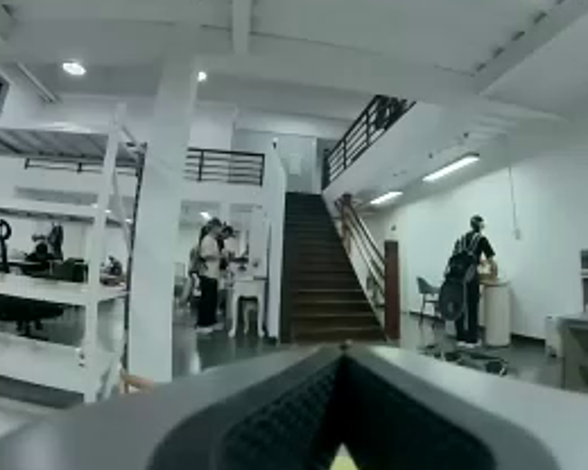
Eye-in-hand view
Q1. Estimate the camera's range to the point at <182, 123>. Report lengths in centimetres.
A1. 218 cm

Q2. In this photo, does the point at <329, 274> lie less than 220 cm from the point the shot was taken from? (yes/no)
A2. no

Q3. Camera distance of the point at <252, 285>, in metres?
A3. 4.50 m

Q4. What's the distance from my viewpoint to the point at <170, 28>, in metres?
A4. 2.17 m

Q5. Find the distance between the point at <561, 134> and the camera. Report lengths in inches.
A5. 110 in

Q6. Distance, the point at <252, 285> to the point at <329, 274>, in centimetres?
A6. 104 cm

